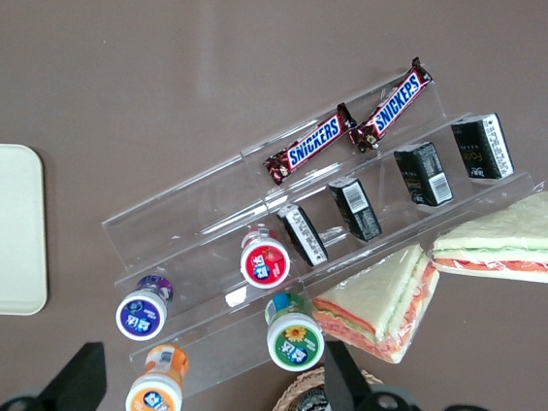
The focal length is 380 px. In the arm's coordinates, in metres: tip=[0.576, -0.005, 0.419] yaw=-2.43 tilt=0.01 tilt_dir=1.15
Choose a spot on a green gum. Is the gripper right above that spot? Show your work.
Green gum: pixel (296, 340)
Going straight down, the gripper lands at: (240, 214)
Error right in the picture: about 0.057 m
Error up in the picture: about -0.096 m
Picture right, in the arm's axes = (cos(yaw), sin(yaw)) = (cos(-2.43), sin(-2.43)) = (-0.757, -0.653)
Picture up, in the arm's axes = (-sin(yaw), cos(yaw)) = (0.653, -0.757)
Move = error right * picture right + error up * picture up = 0.057 * (-0.757, -0.653) + (-0.096) * (0.653, -0.757) = (-0.106, 0.035) m
Target = tip + move = (0.576, -0.005) + (-0.106, 0.035) = (0.470, 0.030) m
Length of the move = sqrt((-0.106)^2 + 0.035^2) = 0.112 m
Lined up (within 0.02 m)? 0.112 >= 0.02, so no
